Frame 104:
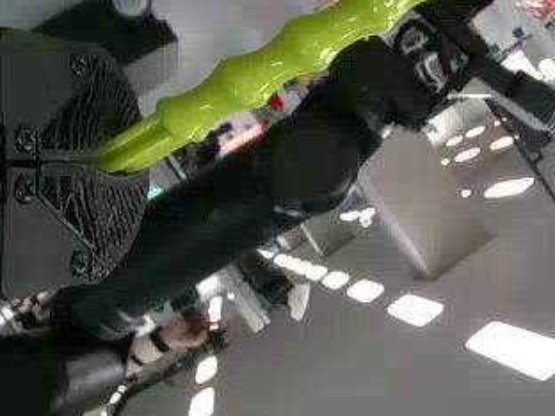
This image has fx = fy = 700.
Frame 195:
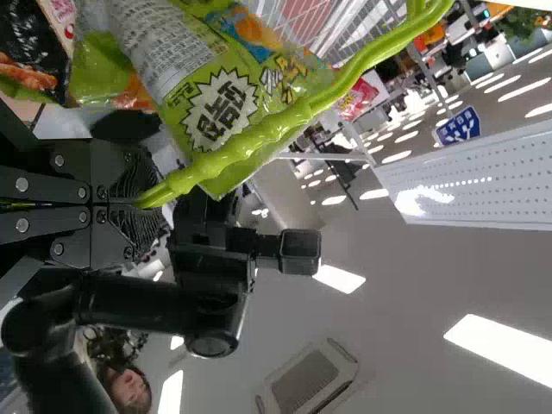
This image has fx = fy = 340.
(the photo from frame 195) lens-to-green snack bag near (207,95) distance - 19.2 cm
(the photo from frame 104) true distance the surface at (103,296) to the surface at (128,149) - 35.1 cm
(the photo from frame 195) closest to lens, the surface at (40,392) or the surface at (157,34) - the surface at (157,34)
